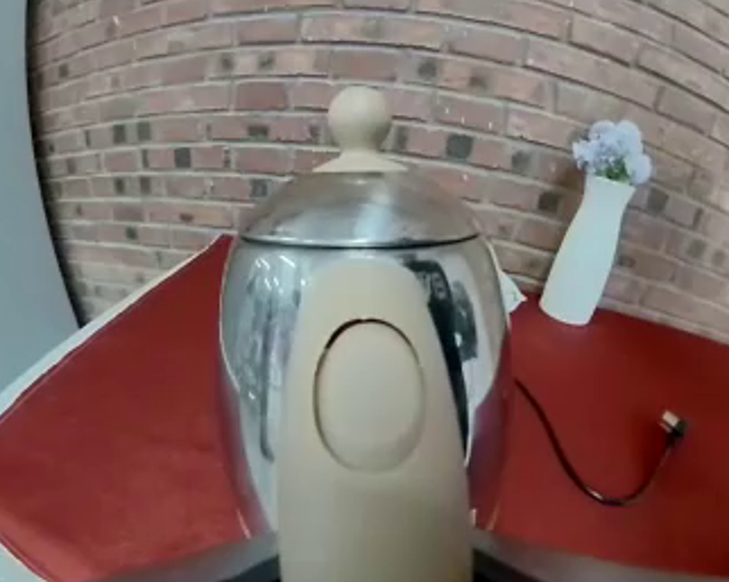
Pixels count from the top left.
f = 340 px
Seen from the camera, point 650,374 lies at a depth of 417 mm.
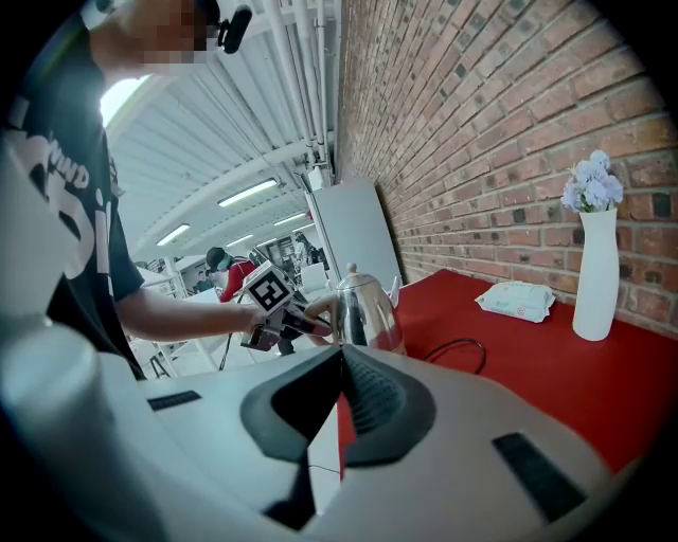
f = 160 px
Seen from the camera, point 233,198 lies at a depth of 2500 mm.
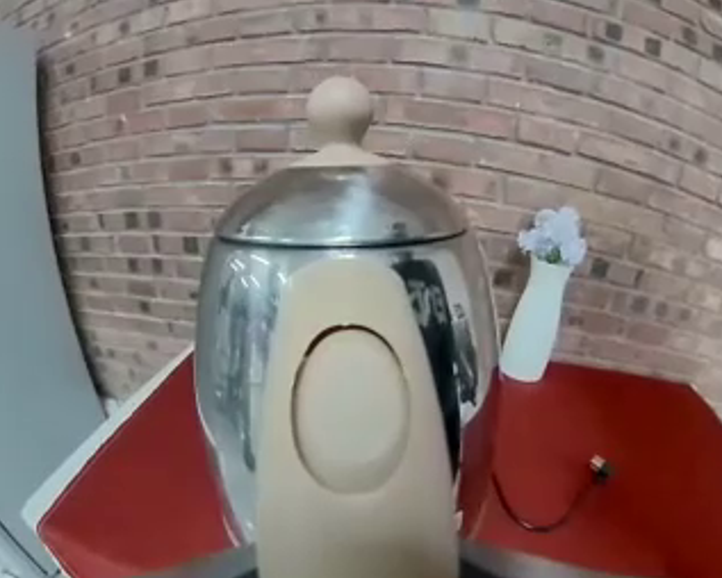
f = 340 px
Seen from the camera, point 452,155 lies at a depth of 652 mm.
